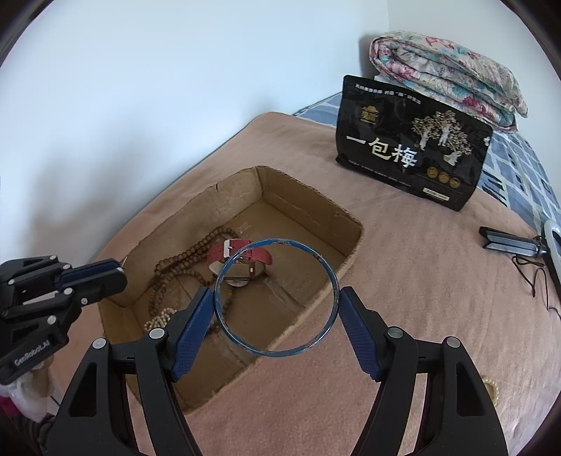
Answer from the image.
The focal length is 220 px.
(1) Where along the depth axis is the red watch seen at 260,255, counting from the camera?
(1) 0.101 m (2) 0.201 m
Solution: (2) 0.201 m
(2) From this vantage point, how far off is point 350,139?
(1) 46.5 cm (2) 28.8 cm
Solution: (2) 28.8 cm
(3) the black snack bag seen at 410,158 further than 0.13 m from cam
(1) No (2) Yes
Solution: (2) Yes
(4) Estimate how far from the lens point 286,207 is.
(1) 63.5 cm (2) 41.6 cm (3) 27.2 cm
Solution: (3) 27.2 cm
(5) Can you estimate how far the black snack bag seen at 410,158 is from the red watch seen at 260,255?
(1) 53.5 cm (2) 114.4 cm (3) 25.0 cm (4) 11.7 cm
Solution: (3) 25.0 cm
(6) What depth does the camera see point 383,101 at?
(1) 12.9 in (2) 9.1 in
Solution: (2) 9.1 in
